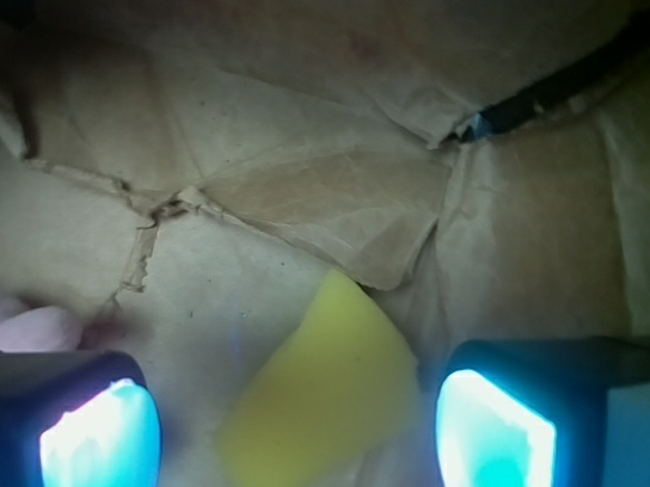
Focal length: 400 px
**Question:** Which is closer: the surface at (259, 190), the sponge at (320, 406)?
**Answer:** The sponge at (320, 406) is closer to the camera.

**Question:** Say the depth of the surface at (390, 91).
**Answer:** Roughly 12.4 cm from the viewpoint.

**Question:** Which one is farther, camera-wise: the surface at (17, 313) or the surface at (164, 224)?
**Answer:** The surface at (164, 224), by depth.

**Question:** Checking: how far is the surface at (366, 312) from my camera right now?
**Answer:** About 10.1 cm from the camera.

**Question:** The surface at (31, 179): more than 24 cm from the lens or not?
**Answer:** no

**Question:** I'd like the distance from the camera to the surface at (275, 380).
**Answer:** Close to 9.6 cm.

